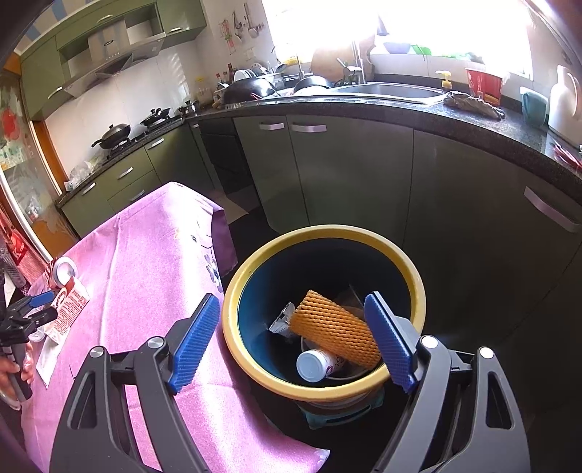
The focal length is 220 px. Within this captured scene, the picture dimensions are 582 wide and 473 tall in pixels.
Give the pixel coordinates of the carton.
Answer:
(70,306)

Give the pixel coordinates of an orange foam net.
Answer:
(335, 331)

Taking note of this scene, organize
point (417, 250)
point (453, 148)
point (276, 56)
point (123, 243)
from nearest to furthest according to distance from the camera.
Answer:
point (453, 148) → point (123, 243) → point (417, 250) → point (276, 56)

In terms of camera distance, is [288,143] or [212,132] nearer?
[288,143]

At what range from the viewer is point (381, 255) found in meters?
0.29

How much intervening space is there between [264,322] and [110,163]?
1.75 meters

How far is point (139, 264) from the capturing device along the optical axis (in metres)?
0.29

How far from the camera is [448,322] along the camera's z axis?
1.748 ft

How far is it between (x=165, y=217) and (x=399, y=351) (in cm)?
40.6

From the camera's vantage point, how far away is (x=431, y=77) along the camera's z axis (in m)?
0.57

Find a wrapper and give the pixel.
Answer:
(282,320)

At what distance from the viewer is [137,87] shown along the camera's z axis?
54.31 inches

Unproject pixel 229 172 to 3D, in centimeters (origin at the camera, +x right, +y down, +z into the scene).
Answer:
(-37.5, -42.9, 135.4)

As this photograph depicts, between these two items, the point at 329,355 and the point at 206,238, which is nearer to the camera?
the point at 329,355

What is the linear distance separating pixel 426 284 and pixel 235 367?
0.57m

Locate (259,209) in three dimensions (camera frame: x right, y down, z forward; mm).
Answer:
(-171, -178, 1315)

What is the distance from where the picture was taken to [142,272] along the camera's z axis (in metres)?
0.28

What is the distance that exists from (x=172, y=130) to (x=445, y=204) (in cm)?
182.6

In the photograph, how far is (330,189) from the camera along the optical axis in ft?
2.24

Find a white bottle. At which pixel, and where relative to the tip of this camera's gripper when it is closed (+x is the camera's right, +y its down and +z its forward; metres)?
[316, 364], offset (0.038, 0.137, 0.148)

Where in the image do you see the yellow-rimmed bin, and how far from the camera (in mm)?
[254, 364], 201 mm

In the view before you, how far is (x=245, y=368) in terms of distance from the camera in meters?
0.20
